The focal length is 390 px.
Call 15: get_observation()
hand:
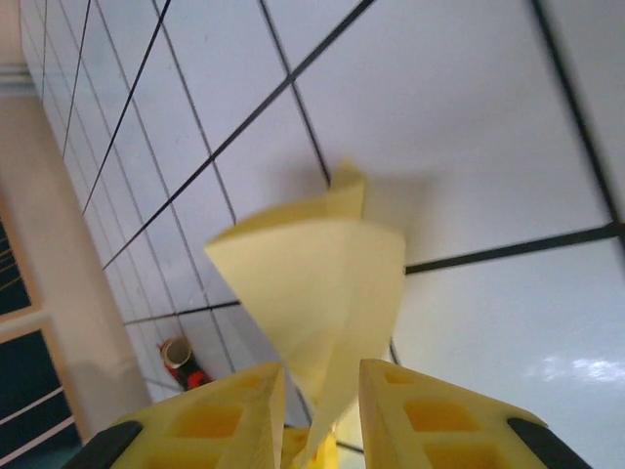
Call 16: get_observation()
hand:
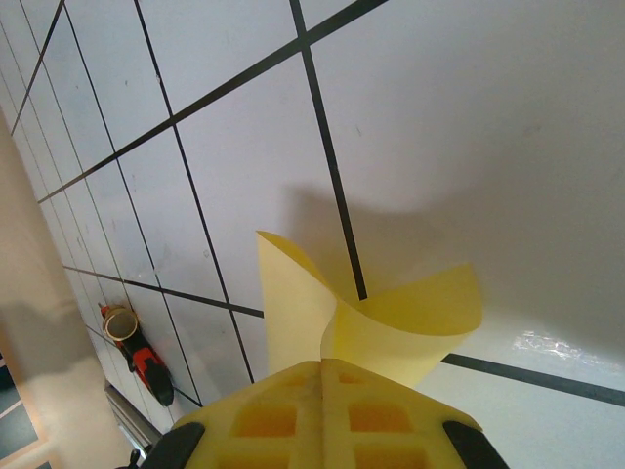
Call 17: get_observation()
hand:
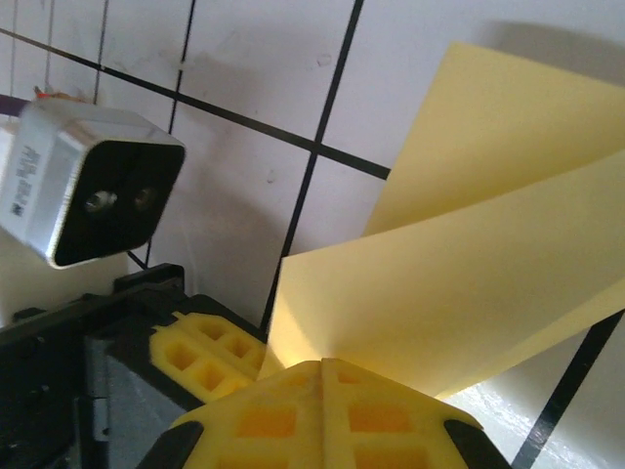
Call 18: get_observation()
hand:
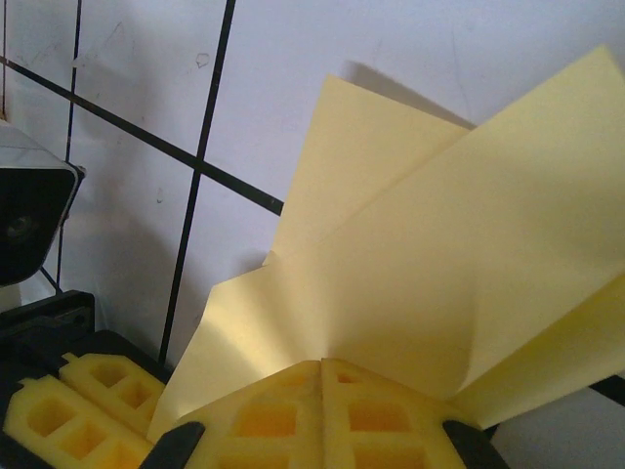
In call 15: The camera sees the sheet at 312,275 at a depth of 17 cm.
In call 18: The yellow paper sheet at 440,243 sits 7 cm from the camera.
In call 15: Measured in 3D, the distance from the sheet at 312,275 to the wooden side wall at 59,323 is 67 cm.
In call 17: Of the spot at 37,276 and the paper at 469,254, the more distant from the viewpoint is the spot at 37,276.
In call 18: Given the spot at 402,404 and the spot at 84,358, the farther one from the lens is the spot at 84,358.
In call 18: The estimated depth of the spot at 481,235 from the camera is 7 cm.
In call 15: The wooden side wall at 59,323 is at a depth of 66 cm.
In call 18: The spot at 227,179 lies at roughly 11 cm from the camera.
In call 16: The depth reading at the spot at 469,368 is 11 cm.
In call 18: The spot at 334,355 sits 9 cm from the camera.
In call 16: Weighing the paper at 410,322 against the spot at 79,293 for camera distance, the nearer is the paper at 410,322.
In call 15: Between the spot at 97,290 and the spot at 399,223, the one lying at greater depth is the spot at 97,290.
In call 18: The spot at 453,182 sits 7 cm from the camera.
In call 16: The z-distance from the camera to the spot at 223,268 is 20 cm.
